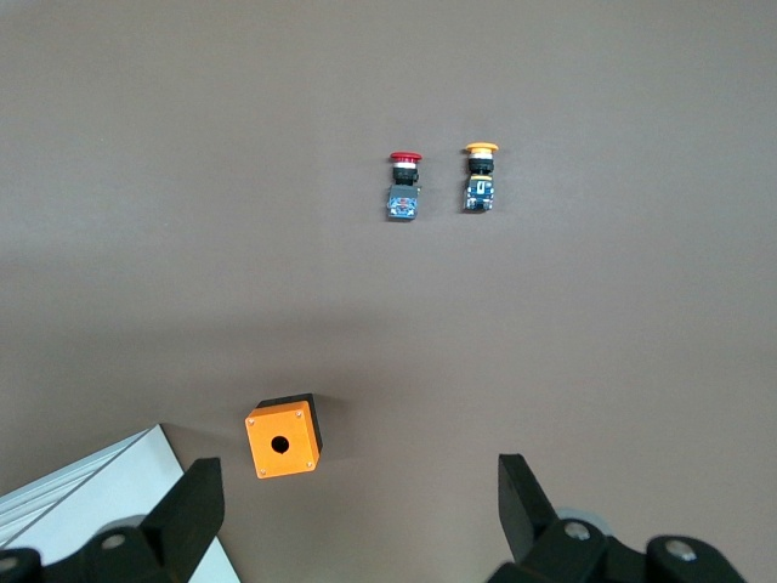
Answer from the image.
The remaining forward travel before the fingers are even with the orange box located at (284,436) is 38.3 centimeters.
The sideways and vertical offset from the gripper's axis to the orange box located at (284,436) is 11.3 centimeters to the left and 15.7 centimeters down.
